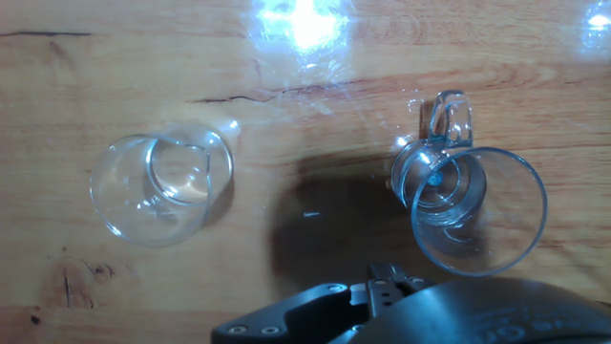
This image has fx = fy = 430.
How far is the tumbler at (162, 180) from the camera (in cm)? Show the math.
True span ≈ 11.1 cm
Opposite edges: (152, 133), (176, 242)
Span in pixels = sqrt((176 - 152)^2 + (242 - 133)^2) = 112 px
Distance = focal length * true span / span in pixels = 430 * 11.1 / 112 = 42.6 cm
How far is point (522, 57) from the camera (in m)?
0.401
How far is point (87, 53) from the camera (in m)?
0.396
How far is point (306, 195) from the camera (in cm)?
42.6
